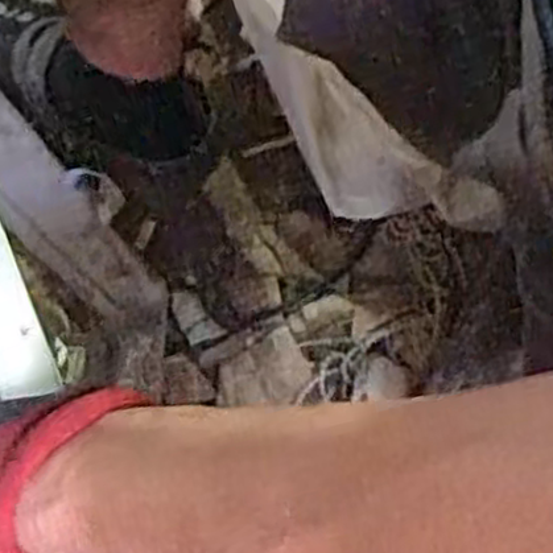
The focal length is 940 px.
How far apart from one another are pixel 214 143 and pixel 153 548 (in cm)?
60.8

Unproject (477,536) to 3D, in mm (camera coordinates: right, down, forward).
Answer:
(42, 54, 188)

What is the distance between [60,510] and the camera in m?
0.279

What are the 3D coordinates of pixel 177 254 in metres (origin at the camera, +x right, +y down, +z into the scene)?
(-0.083, -0.017, 0.797)

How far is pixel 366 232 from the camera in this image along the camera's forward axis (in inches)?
31.31

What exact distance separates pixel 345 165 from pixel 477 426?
57.4 cm

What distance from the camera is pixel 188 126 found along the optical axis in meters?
0.835

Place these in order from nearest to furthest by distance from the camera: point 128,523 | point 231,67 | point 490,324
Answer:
point 128,523, point 490,324, point 231,67

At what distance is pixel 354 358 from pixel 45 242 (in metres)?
0.258

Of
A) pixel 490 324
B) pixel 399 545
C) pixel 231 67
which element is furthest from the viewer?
pixel 231 67

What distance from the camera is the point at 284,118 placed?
32.42 inches

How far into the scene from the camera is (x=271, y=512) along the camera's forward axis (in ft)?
0.757

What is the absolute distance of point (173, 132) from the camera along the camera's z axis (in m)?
0.832

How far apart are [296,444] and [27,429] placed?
0.334 feet

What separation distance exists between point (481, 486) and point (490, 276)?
588mm

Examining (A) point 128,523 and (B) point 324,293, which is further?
(B) point 324,293

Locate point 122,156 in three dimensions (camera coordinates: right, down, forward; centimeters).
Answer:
(-13.2, -10.0, 82.4)

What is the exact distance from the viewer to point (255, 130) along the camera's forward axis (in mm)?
834

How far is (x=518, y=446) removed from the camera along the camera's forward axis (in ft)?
0.653

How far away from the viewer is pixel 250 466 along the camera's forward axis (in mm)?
245

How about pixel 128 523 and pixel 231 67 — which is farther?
pixel 231 67

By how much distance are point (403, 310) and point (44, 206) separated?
30.9 centimetres
